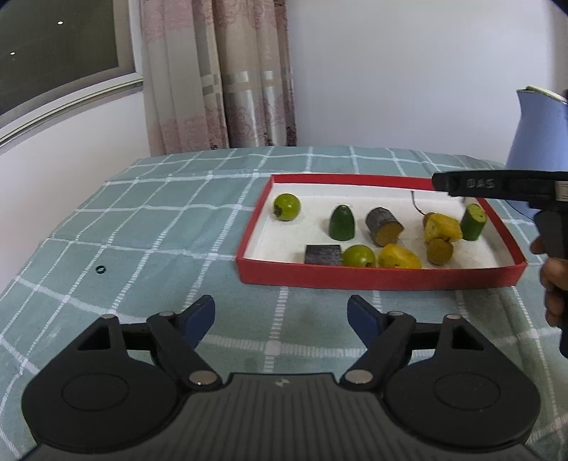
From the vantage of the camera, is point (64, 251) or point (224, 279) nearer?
point (224, 279)

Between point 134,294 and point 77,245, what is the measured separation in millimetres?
187

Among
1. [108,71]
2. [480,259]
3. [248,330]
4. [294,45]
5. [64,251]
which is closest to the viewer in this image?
[248,330]

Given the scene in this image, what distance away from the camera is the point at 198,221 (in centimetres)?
36.1

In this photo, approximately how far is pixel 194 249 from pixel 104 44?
0.851m

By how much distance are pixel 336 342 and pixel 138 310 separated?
0.196 metres

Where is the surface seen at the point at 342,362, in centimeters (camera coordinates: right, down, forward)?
(4.7, 9.9, 18.7)

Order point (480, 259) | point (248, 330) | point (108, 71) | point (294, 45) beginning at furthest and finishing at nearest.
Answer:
point (294, 45) > point (108, 71) > point (480, 259) > point (248, 330)

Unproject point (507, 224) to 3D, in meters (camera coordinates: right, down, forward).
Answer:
(0.360, -0.018, 0.307)

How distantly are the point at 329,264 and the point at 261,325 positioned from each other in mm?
80

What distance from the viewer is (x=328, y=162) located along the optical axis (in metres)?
0.492

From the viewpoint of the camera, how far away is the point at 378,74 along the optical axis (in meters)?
0.958

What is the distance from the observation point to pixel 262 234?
323 mm

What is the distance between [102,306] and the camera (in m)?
0.240

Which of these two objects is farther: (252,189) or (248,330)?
(252,189)

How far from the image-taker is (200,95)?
728 mm

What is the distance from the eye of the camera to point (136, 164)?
609mm

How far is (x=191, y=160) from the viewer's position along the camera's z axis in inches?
22.48

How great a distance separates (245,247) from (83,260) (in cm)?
25.2

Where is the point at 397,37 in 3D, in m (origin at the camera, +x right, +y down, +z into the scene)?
(0.495, -0.849, 0.816)

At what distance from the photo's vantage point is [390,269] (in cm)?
21.7

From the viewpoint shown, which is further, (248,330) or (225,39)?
(225,39)

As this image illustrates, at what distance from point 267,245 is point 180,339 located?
233mm
